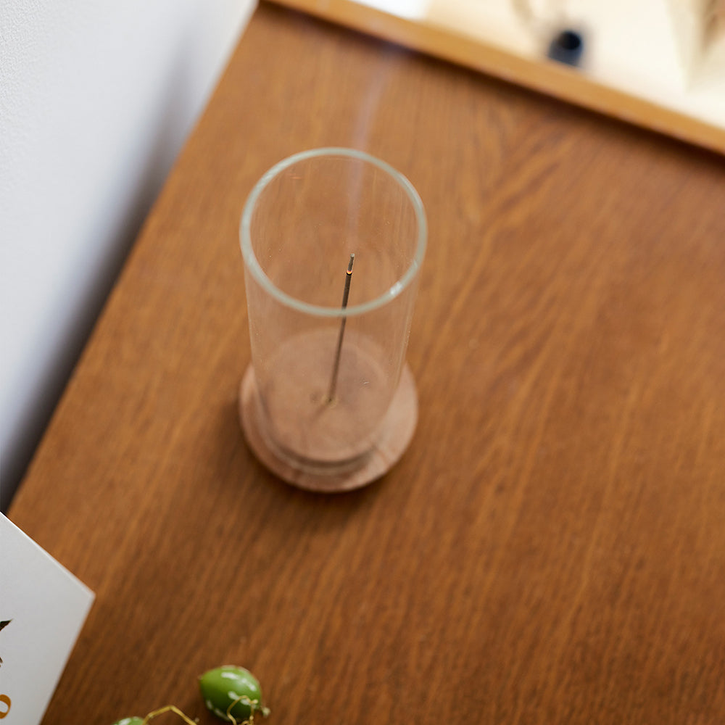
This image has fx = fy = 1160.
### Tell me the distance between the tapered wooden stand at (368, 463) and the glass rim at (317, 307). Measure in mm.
Just about 136 mm.

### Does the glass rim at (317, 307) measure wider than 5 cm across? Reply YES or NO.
YES

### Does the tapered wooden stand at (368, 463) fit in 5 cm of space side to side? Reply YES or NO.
NO

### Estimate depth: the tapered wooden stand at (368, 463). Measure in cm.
58.0 cm.

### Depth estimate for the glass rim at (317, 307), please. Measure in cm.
46.7 cm.

